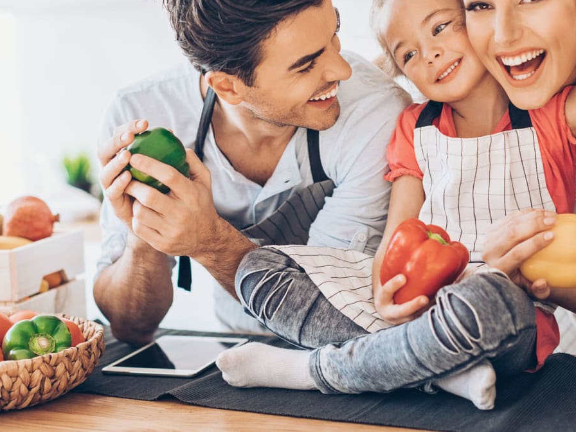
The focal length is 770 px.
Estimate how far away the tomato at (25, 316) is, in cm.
127.8
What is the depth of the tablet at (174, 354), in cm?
136.6
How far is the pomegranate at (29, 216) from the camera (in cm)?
157.6
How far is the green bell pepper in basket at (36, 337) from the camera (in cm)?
116.6
